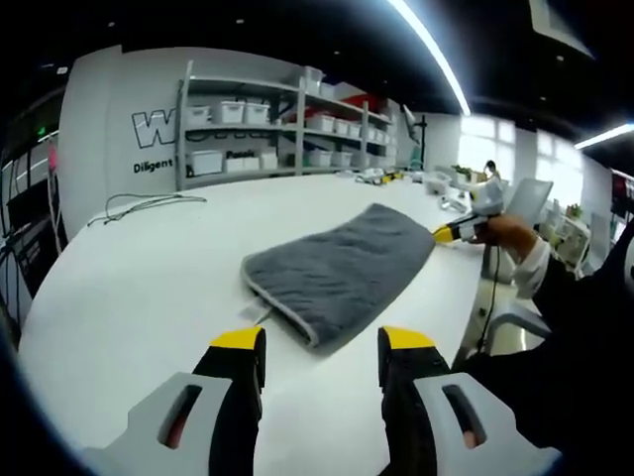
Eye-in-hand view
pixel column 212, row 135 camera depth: 229.7 centimetres.
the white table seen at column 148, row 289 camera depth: 21.6 centimetres.
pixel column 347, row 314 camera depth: 18.8 centimetres.
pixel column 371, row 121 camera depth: 424.6 centimetres.
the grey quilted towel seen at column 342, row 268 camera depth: 24.7 centimetres.
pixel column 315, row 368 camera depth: 15.3 centimetres.
